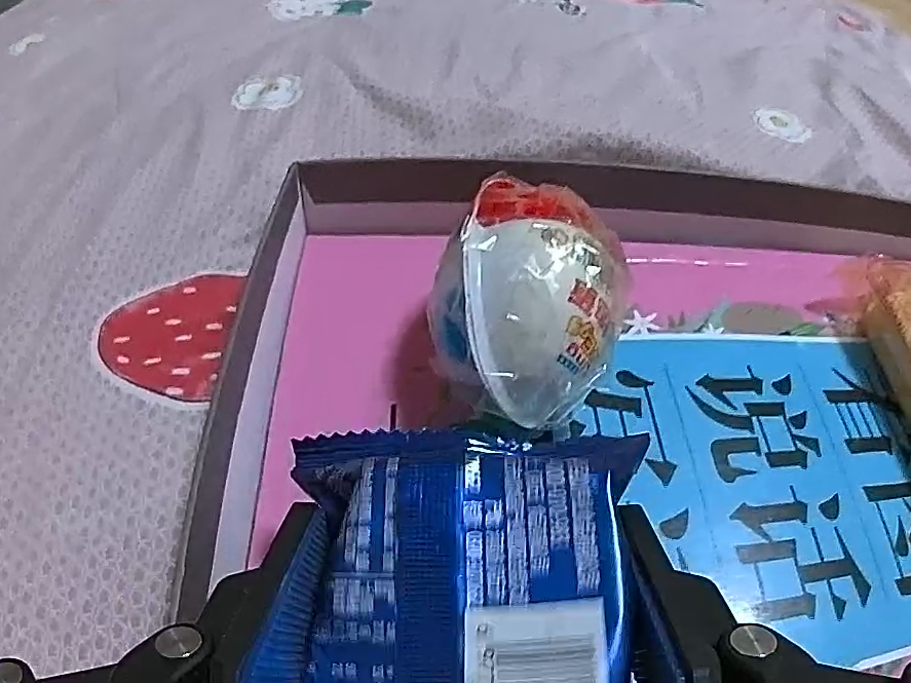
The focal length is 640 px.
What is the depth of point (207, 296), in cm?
20.1
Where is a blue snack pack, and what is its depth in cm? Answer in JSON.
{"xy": [472, 606], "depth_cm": 9.3}
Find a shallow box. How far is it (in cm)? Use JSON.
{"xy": [267, 267], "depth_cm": 18.1}
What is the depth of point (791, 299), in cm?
21.7
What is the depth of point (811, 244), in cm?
23.5
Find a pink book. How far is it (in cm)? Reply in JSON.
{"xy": [359, 318], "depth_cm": 19.7}
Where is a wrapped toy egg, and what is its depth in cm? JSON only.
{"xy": [534, 308], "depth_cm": 14.9}
